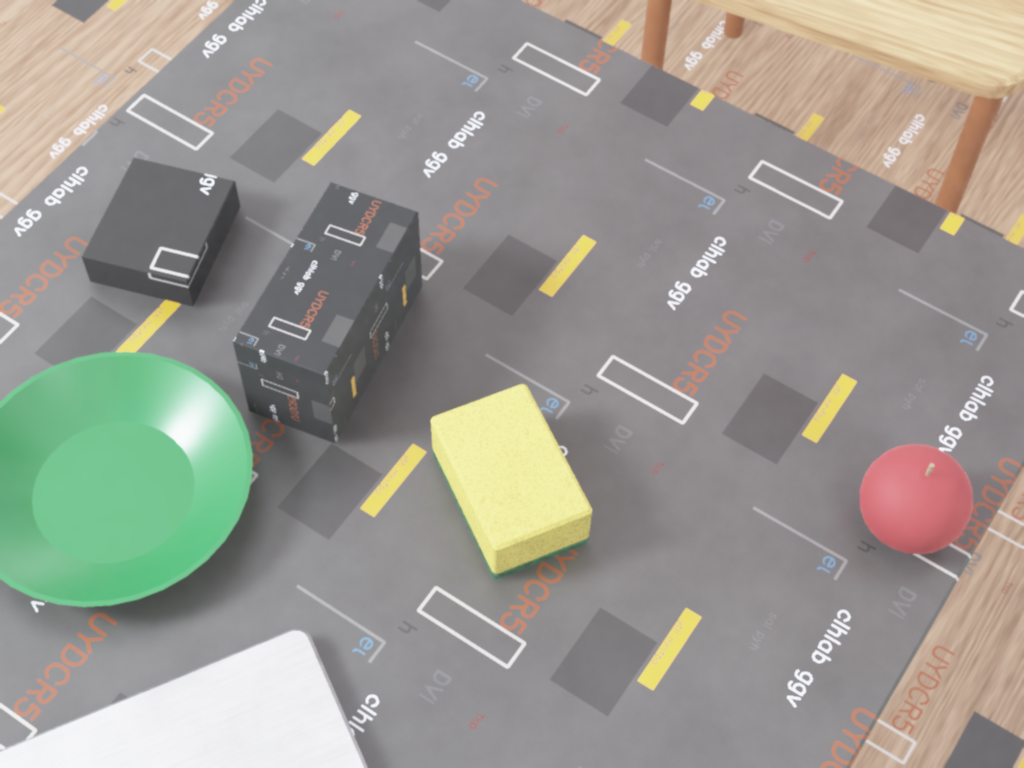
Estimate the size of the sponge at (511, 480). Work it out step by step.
Actual span ≈ 9.7 cm
Endpoints: (474, 402), (549, 558)
Span in the image = √((549 - 474)² + (558 - 402)²) = 173 px
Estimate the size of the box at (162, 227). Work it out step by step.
Actual span ≈ 8.5 cm
Endpoints: (133, 291), (189, 171)
Span in the image = √((189 - 133)² + (291 - 171)²) = 132 px
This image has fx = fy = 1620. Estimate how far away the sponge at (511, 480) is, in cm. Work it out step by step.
Distance from the camera = focal length · actual span / span in the image = 1620 · 9.7 / 173 = 90.8 cm
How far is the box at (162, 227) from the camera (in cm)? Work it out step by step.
Distance from the camera = focal length · actual span / span in the image = 1620 · 8.5 / 132 = 104.3 cm
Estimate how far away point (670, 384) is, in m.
0.967
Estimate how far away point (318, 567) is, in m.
0.900
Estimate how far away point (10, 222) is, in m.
1.025
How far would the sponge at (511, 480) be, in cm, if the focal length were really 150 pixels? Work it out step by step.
Distance from the camera = focal length · actual span / span in the image = 150 · 9.7 / 173 = 8.4 cm
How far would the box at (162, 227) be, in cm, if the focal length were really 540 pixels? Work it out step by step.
Distance from the camera = focal length · actual span / span in the image = 540 · 8.5 / 132 = 34.8 cm
